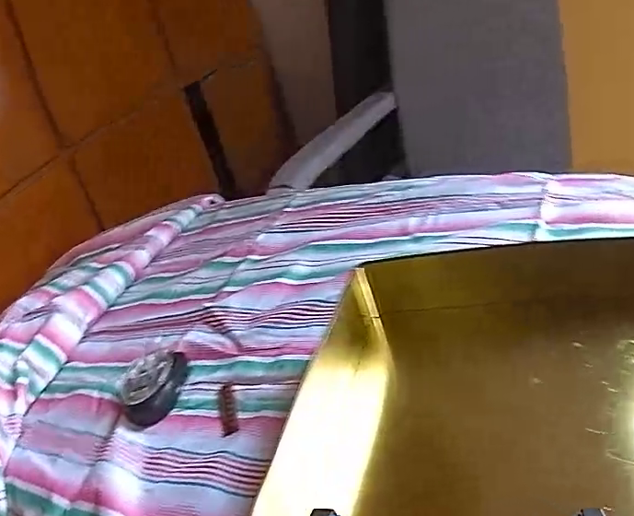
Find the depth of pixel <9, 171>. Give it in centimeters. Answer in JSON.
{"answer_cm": 97}
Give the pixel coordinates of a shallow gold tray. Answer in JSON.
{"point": [320, 372]}
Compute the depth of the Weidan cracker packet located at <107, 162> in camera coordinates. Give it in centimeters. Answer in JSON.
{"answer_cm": null}
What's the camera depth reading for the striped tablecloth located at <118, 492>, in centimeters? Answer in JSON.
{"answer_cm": 39}
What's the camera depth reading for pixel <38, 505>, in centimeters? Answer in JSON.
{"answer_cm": 42}
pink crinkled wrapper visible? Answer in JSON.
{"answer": false}
